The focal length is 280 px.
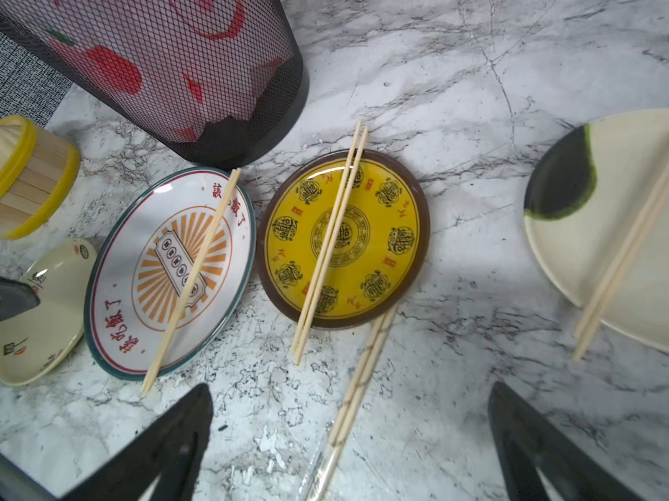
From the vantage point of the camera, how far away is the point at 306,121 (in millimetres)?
320

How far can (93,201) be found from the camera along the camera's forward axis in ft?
1.354

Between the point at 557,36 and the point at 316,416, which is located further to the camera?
the point at 557,36

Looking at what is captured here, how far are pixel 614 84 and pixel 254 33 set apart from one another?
30.6 cm

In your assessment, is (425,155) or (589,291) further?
(425,155)

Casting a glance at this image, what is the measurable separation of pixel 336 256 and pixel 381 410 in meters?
0.114

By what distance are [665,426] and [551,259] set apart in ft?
0.315

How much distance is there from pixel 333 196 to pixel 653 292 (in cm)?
23.5

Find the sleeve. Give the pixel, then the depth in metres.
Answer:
(319, 461), 0.198 metres

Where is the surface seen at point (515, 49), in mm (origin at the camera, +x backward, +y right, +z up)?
(-256, 176, 182)

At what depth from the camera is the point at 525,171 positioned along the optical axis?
21.6cm

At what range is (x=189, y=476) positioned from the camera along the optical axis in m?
0.088

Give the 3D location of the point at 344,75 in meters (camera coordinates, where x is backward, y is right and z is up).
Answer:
(-0.324, 0.013, 0.192)

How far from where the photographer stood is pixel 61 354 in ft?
0.990

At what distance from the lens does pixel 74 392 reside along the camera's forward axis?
0.300 metres

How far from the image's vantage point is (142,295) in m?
0.306

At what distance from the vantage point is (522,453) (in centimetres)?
8.0

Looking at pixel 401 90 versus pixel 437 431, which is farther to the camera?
pixel 401 90
